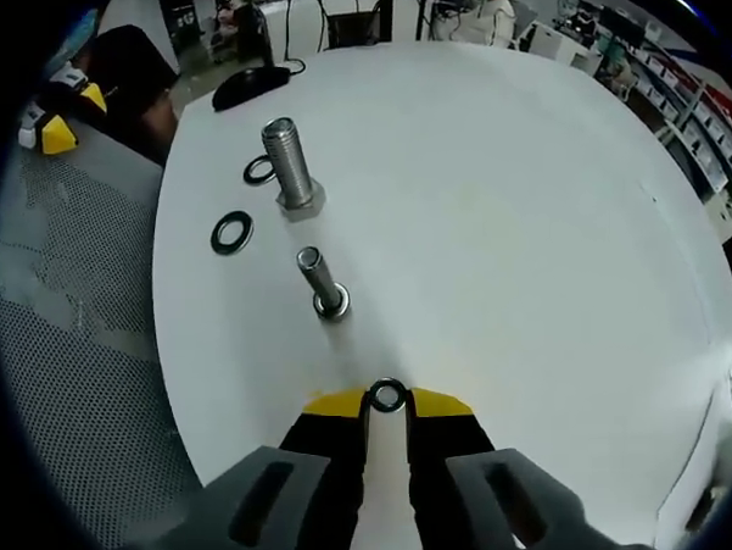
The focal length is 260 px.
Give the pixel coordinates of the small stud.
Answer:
(318, 279)

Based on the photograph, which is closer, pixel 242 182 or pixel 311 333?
pixel 311 333

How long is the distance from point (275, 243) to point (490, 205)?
153 mm

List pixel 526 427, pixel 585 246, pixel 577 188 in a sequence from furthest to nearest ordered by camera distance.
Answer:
1. pixel 577 188
2. pixel 585 246
3. pixel 526 427

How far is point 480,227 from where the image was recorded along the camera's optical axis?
0.527 feet

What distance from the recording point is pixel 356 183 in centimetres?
17.9

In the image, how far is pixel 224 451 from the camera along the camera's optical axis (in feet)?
0.362

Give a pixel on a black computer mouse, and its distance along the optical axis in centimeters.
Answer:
(249, 87), 24.1 centimeters

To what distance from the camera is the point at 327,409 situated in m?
0.082

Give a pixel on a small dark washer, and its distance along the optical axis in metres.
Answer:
[387,396], 0.124 metres

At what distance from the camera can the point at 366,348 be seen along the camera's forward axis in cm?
13.4

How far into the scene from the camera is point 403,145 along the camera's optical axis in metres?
0.195

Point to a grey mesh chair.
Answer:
[80,353]

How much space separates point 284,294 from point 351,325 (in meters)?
0.044

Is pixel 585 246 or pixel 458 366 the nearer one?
pixel 458 366

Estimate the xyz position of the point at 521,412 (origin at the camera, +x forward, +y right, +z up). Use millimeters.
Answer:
(113, 90, -80)

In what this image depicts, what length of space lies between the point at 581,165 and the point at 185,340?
1.332 ft

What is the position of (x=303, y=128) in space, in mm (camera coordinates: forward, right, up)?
(212, -60, 139)

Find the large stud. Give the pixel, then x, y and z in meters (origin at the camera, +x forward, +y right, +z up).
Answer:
(290, 164), at (0.128, -0.042, 0.061)

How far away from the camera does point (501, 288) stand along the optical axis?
14.3 cm

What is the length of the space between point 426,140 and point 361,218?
10.2 centimetres

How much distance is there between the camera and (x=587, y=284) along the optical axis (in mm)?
141
